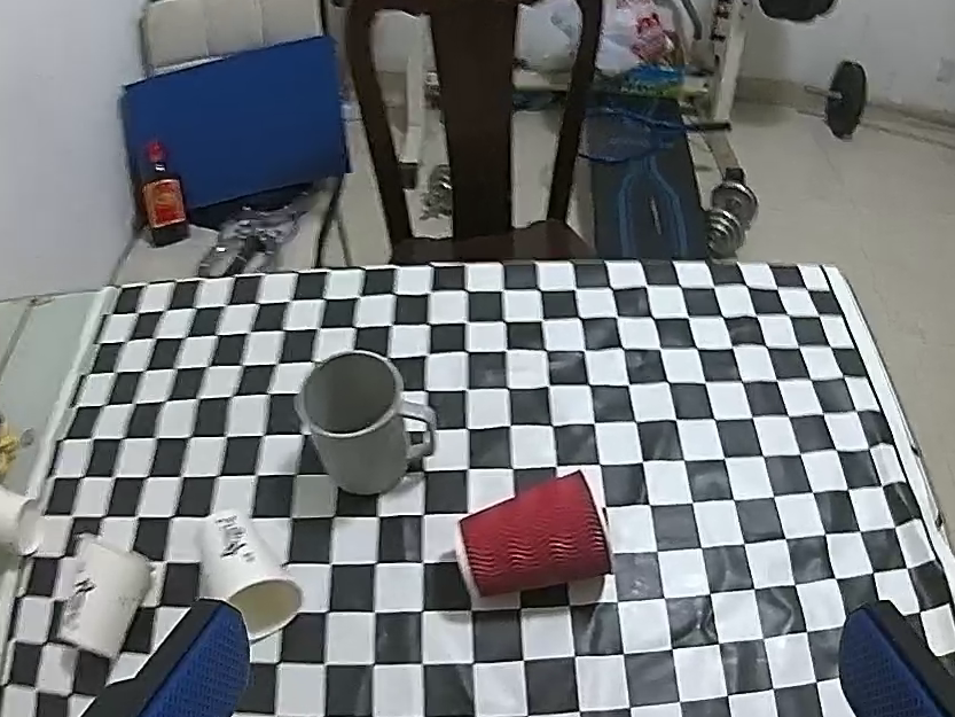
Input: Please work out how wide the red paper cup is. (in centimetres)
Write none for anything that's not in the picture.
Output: 7.6 cm wide.
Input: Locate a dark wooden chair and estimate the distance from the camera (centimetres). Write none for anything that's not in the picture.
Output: (472, 93), 110.0 cm
